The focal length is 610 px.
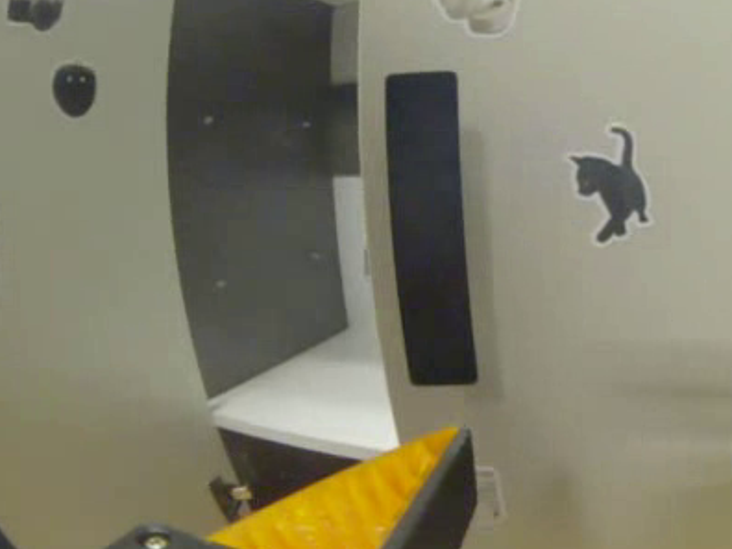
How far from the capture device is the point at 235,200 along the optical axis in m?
0.561

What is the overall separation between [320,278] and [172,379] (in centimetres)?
25.4

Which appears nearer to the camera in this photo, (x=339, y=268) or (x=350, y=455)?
(x=350, y=455)

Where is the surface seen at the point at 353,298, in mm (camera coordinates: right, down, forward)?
(-16, 33, 729)

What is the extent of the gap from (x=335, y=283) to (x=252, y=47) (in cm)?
31.7

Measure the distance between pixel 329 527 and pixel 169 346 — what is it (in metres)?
0.404

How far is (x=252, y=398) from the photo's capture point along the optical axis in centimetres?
57.5

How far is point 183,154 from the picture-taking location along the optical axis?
494 mm

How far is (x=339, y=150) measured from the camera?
676mm

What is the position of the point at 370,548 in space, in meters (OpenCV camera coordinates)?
(-0.004, 0.060, 0.106)

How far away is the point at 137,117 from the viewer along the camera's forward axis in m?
0.435

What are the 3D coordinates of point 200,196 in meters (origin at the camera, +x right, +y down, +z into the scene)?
(-0.153, -0.071, 0.520)

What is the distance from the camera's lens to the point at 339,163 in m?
0.681

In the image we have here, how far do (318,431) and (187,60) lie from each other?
0.370 m

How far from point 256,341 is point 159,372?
0.150 metres

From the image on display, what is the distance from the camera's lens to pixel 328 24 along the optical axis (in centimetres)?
62.7

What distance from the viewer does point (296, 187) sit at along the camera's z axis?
634 mm

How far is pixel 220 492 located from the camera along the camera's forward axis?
1.718 ft

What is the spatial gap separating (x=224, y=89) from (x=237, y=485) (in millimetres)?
411
